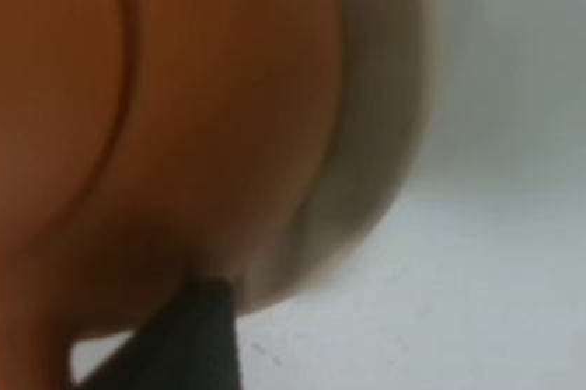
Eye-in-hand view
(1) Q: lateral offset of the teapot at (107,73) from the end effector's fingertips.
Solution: left 3.6 cm
